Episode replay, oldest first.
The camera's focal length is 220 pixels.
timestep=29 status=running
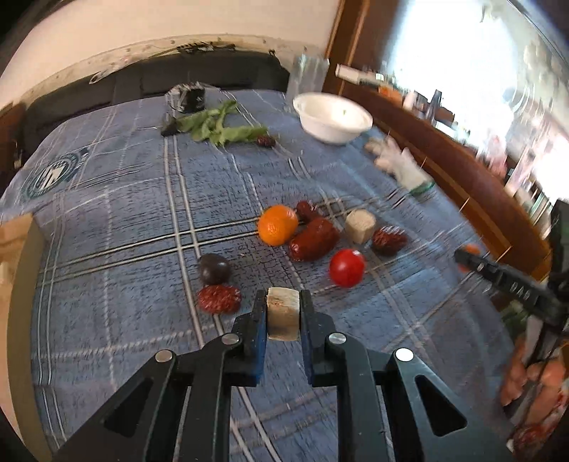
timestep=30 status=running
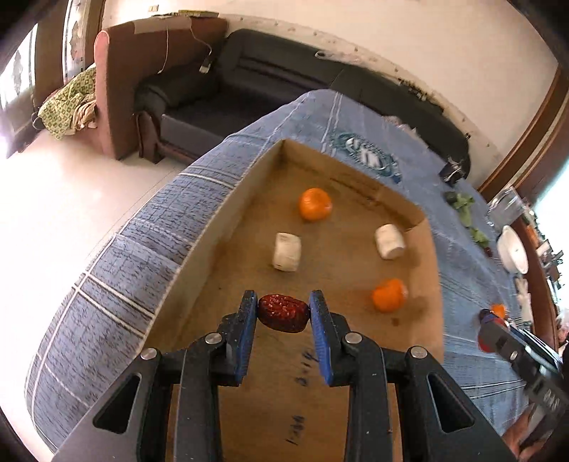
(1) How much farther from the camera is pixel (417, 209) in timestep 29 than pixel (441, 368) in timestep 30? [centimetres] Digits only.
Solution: 20.1
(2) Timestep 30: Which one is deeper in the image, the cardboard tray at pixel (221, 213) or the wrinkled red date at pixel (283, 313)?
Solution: cardboard tray
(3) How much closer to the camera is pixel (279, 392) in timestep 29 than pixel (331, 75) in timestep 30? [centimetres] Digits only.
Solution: 86.8
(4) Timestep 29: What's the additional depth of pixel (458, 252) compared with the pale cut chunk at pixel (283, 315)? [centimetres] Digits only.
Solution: 7.9
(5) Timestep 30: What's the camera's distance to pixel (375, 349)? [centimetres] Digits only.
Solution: 7.0
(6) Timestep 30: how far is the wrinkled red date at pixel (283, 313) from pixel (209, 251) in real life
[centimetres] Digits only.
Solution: 6.7
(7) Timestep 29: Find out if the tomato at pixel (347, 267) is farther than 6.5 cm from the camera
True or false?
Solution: true
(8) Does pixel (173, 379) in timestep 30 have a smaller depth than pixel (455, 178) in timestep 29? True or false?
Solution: true
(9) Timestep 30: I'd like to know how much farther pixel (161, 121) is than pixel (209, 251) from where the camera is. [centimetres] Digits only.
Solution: 74.9
